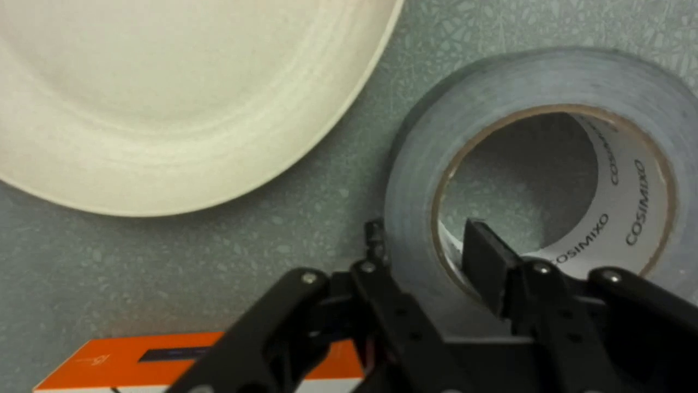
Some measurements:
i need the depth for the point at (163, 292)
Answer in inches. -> 9.3
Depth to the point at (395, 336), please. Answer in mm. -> 88
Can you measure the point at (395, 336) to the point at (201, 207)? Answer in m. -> 0.118
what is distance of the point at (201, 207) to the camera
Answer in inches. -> 6.9
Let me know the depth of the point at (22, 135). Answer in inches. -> 7.7
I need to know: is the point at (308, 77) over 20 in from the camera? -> no
